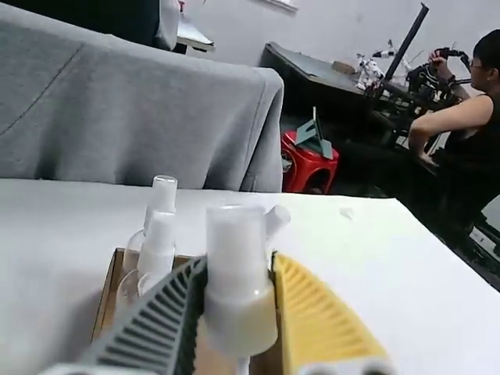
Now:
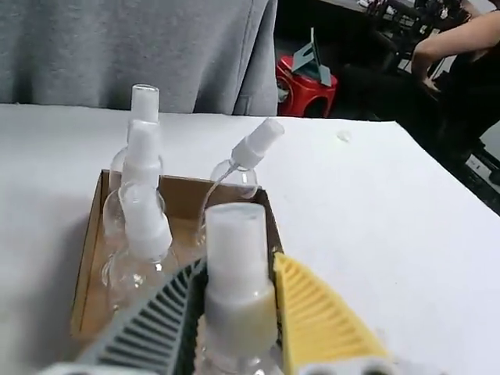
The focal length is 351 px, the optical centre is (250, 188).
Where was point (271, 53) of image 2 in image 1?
[277, 137]
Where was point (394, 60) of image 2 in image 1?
[392, 137]
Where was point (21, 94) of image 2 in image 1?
[44, 170]
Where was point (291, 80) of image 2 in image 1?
[294, 153]
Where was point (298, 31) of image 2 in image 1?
[301, 108]
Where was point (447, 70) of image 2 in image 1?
[442, 146]
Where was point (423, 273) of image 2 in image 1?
[429, 358]
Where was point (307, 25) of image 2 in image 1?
[309, 104]
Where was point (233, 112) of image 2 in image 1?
[240, 188]
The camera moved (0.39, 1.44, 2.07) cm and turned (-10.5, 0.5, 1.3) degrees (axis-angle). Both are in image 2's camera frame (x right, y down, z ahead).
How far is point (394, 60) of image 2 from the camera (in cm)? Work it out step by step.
Same point in image 1: (392, 137)
Lens distortion: small
Without the rotation = (392, 137) rotated by (10.5, -0.5, -1.3) degrees = (393, 66)
Disparity in y = 66 - 60 = 6 px, too small to triangulate
Estimated depth ≈ 176.2 cm
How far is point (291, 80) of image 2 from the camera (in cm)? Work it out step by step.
Same point in image 1: (294, 153)
Lens distortion: small
Without the rotation = (294, 153) rotated by (10.5, -0.5, -1.3) degrees = (291, 85)
Disparity in y = 85 - 80 = 5 px, too small to triangulate
Estimated depth ≈ 165.9 cm
